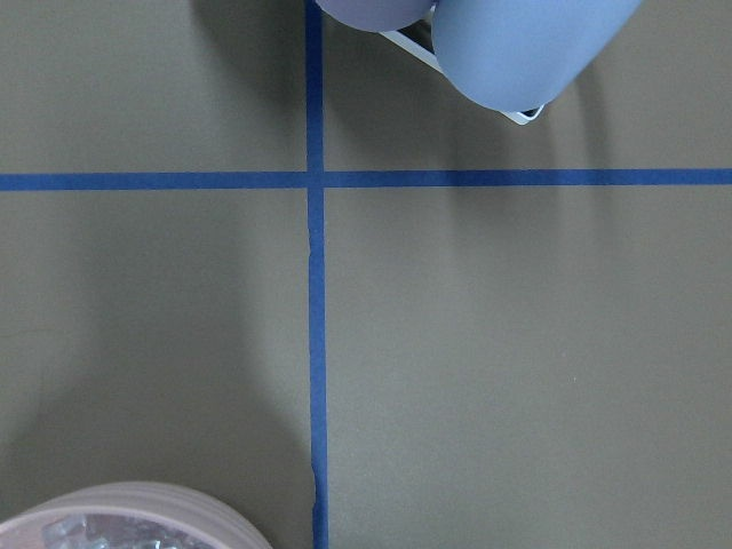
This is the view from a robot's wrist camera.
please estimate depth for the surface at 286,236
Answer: 12.8 in.
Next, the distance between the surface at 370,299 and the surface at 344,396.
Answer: 2.5 in.
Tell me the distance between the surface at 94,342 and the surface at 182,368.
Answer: 2.2 in.
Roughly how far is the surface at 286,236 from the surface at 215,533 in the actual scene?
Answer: 6.5 in.
